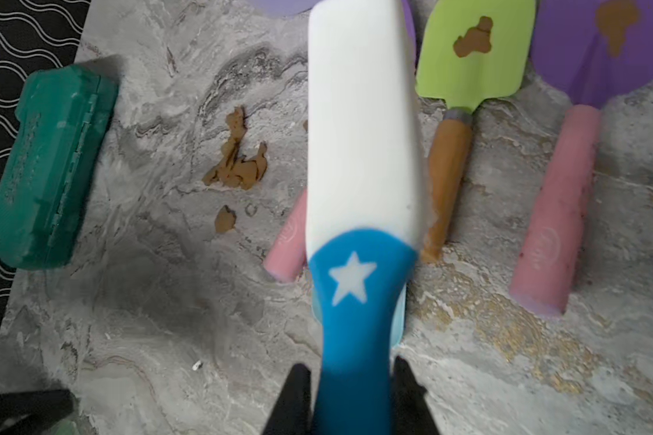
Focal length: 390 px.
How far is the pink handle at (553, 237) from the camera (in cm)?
19.0
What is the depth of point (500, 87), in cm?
24.3
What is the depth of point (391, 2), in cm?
12.4
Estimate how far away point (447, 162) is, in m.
0.233
